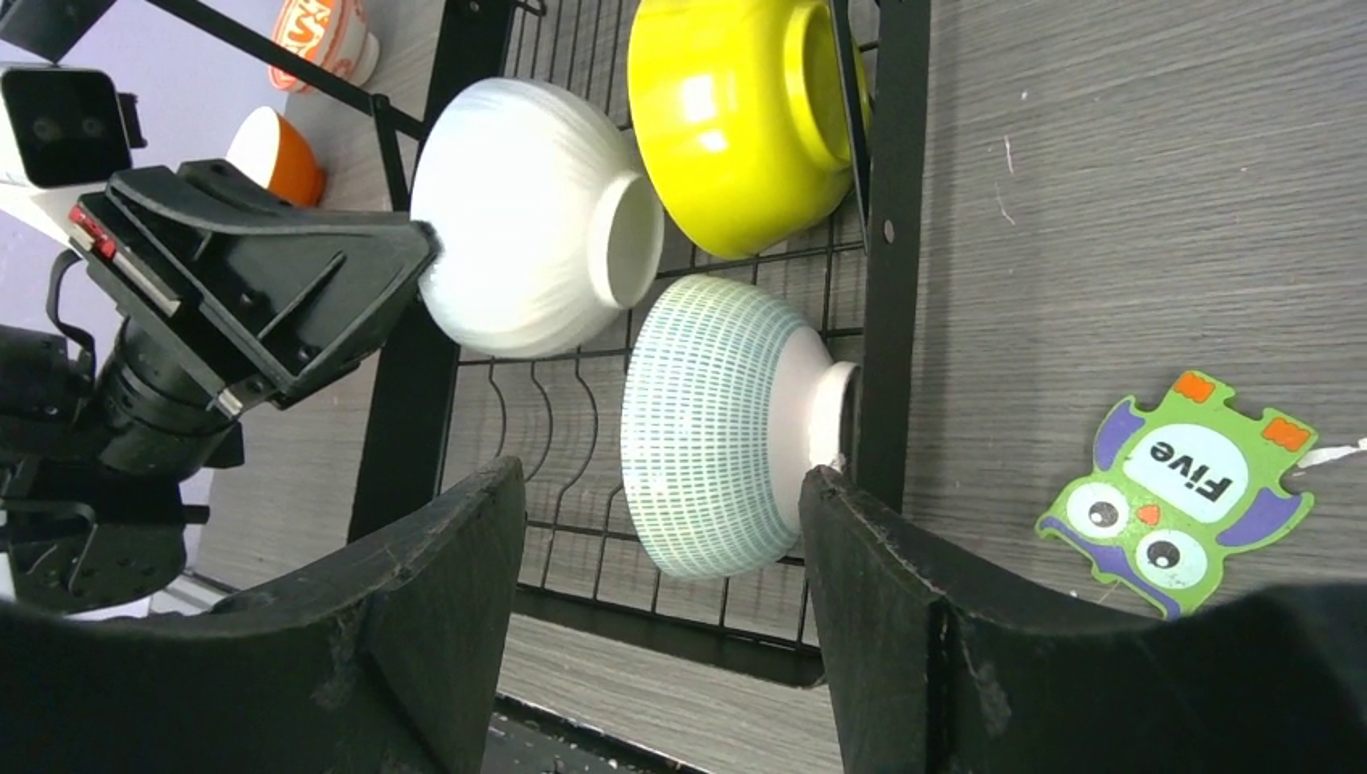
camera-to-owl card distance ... 0.21 meters.
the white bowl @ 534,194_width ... 0.10 meters.
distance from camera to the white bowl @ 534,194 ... 0.25 meters.
